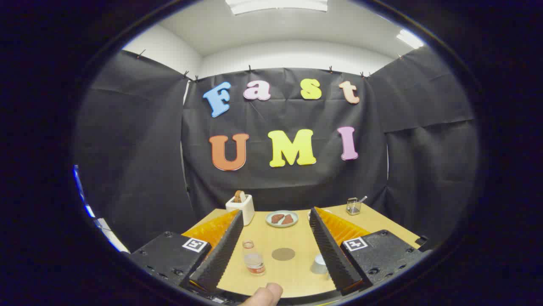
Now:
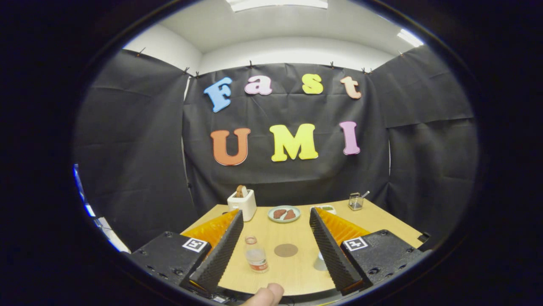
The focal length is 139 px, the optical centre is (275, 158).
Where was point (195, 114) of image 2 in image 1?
[194, 119]
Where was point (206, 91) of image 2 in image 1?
[205, 95]
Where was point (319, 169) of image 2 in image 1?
[317, 174]
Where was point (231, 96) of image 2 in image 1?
[230, 101]
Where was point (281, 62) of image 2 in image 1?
[280, 67]
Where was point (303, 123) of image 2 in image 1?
[301, 129]
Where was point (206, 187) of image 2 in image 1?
[205, 192]
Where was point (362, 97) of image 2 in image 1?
[360, 102]
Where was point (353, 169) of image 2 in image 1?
[351, 174]
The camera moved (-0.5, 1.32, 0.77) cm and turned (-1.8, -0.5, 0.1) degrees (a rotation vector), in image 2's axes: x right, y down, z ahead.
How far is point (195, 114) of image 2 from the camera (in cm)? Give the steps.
Match in image 1: (194, 119)
Lens distortion: too large to triangulate
Estimated depth ~ 99.2 cm
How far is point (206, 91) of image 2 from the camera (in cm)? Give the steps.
Match in image 1: (205, 95)
Lens distortion: too large to triangulate
Estimated depth ~ 101.8 cm
